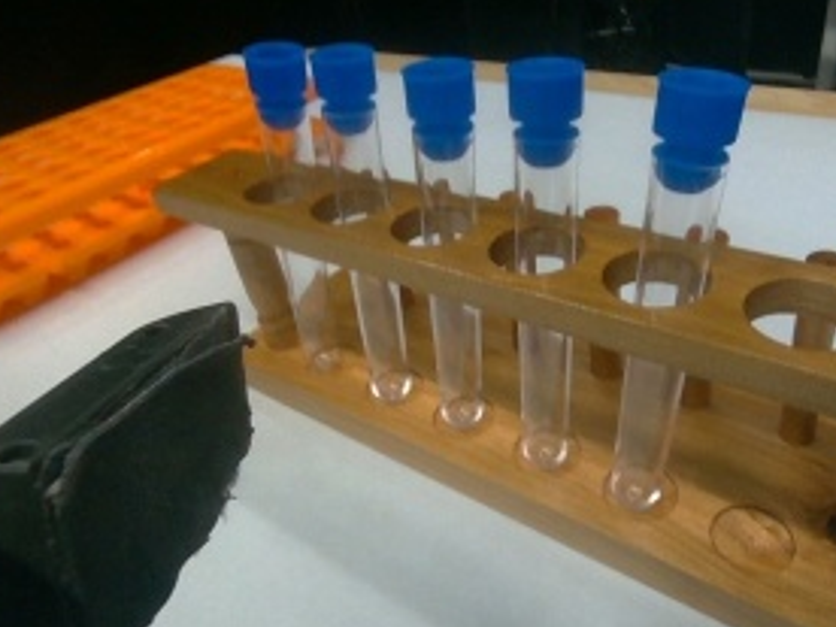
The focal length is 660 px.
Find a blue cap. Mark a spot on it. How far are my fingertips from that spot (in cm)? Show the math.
Where the fingertips would meet: at (550, 331), depth ≈ 11.2 cm
Blue cap: at (274, 59), depth ≈ 17.1 cm
Ahead = object depth - fingertip depth = 17.1 - 11.2 = 5.9 cm
Right of the fingertips ≈ -6.7 cm
Down from the fingertips ≈ -6.7 cm
Straight-line distance = √(ahead² + right² + down²) = √(5.9² + (-6.7)² + (-6.7)²) = 11.2 cm
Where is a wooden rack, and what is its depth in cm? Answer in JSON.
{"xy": [752, 546], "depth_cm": 16.4}
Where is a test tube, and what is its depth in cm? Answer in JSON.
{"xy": [701, 92], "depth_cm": 11.4}
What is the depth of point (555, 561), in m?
0.182
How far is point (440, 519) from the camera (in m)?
0.198
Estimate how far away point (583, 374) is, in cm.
22.0
